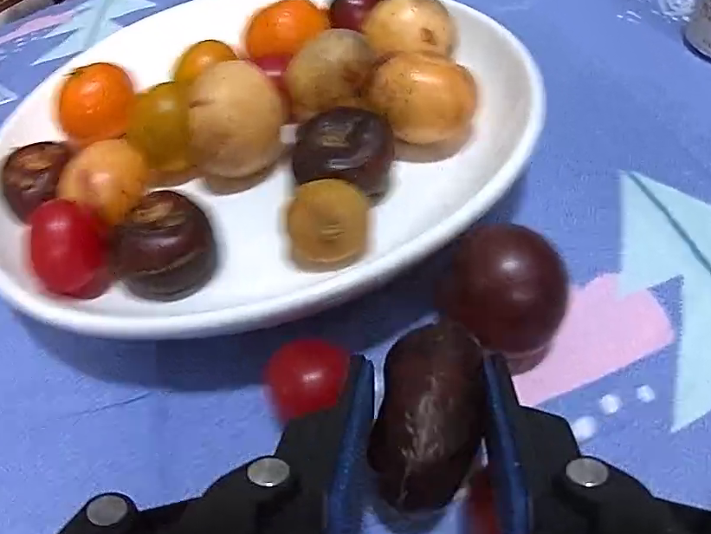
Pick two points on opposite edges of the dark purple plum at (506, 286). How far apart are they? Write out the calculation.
Actual size: about 3.9 cm
Edge pixels: (457, 244), (559, 332)
Apparent size = sqrt((559 - 457)^2 + (332 - 244)^2) = 135 px
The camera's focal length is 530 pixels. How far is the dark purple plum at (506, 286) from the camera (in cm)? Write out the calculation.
Distance = focal length * actual size / apparent size = 530 * 3.9 / 135 = 15.3 cm
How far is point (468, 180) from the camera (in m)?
0.197
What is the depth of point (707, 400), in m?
0.151
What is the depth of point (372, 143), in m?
0.188
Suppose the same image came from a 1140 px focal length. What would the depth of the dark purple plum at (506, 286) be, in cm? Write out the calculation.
Distance = focal length * actual size / apparent size = 1140 * 3.9 / 135 = 32.9 cm
